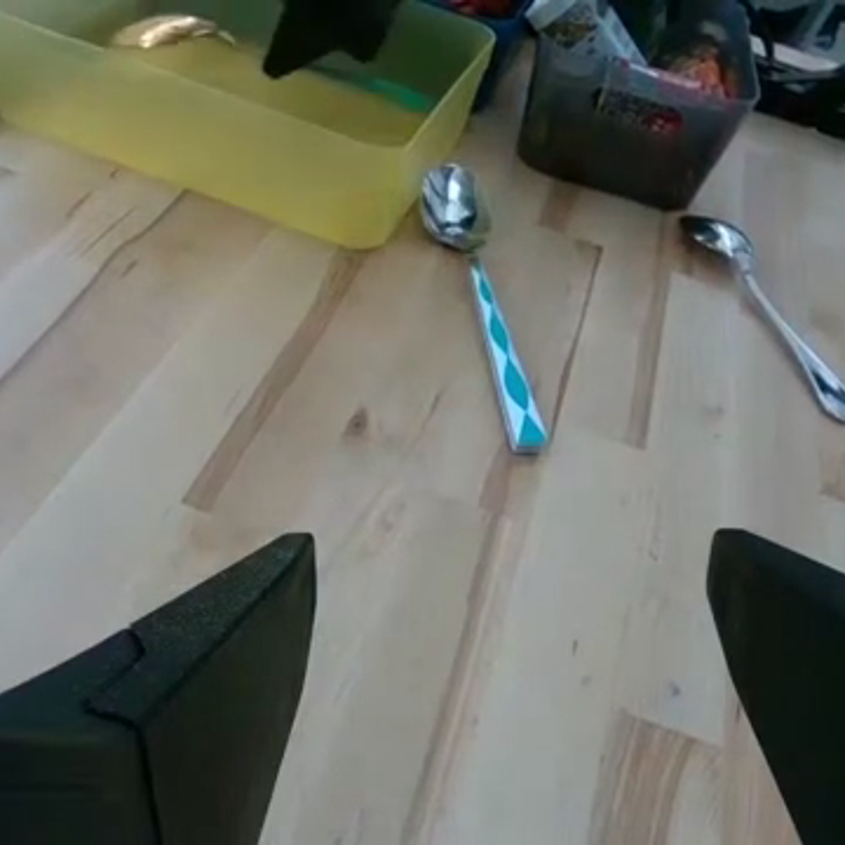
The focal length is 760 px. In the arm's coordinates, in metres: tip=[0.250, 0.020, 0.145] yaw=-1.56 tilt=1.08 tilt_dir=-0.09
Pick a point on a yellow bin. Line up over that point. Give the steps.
Yellow bin: pixel (308, 149)
Going straight down, the gripper lands at: (381, 838)
Gap right in the picture ≈ -0.061 m
Gap up in the picture ≈ 0.292 m
Picture right, in the arm's axes = (cos(yaw), sin(yaw)) = (cos(-1.56), sin(-1.56)) = (0.011, -1.000)
Picture up, in the arm's axes = (-sin(yaw), cos(yaw)) = (1.000, 0.011)
Move = gap right · picture right + gap up · picture up = -0.061 · (0.011, -1.000) + 0.292 · (1.000, 0.011) = (0.291, 0.064) m
New position = tip + move = (0.250, 0.020) + (0.291, 0.064) = (0.541, 0.084) m
Distance to move = √(0.291² + 0.064²) = 0.298 m
Already lined up (within 0.02 m)? 0.298 ≥ 0.02, so no
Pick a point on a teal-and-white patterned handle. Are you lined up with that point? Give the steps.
Teal-and-white patterned handle: pixel (517, 400)
Going straight down, the gripper lands at: (381, 838)
Gap right in the picture ≈ 0.050 m
Gap up in the picture ≈ 0.181 m
Picture right, in the arm's axes = (cos(yaw), sin(yaw)) = (cos(-1.56), sin(-1.56)) = (0.011, -1.000)
Picture up, in the arm's axes = (-sin(yaw), cos(yaw)) = (1.000, 0.011)
Move = gap right · picture right + gap up · picture up = 0.050 · (0.011, -1.000) + 0.181 · (1.000, 0.011) = (0.182, -0.048) m
New position = tip + move = (0.250, 0.020) + (0.182, -0.048) = (0.432, -0.028) m
Distance to move = √(0.182² + (-0.048)²) = 0.188 m
Lined up (within 0.02 m)? 0.188 ≥ 0.02, so no
